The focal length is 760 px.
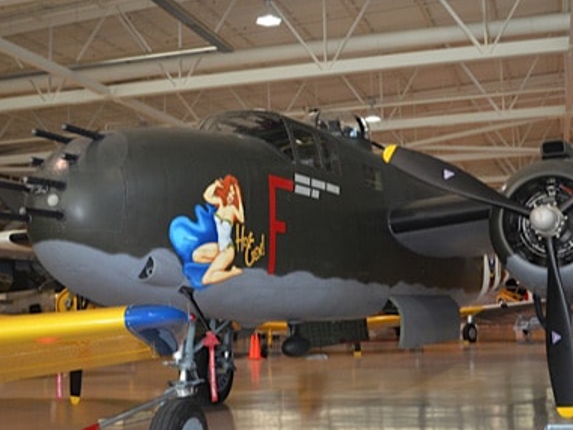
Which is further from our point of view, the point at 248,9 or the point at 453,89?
the point at 453,89

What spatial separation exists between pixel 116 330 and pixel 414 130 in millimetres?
26385

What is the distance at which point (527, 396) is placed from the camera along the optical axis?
11.2 metres

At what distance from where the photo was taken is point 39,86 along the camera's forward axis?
20.9 meters

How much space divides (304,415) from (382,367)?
7743 mm

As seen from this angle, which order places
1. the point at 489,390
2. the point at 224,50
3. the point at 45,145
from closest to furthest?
the point at 489,390 < the point at 224,50 < the point at 45,145

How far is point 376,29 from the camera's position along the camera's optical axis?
63.8 ft

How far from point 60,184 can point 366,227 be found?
405 cm

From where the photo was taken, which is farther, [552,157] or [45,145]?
[45,145]

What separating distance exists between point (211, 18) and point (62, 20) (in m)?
3.46

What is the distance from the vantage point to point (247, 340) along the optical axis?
28.4 metres

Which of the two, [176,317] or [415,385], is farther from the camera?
[415,385]

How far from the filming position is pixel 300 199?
25.6 feet

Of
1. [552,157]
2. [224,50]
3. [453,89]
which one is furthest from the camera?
[453,89]

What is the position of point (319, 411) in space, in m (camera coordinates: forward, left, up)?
(10.40, -0.46, -2.66)

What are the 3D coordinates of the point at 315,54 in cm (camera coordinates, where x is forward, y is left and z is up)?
(1755, -67, 371)

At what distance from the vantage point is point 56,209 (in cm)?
592

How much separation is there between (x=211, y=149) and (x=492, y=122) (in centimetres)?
1971

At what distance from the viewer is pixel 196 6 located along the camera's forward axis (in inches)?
717

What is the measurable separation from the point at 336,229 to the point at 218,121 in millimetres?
1728

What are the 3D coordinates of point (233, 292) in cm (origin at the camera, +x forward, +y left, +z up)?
(693, 47, -70)

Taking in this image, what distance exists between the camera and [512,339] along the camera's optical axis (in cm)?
2928

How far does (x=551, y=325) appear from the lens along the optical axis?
7.57 meters
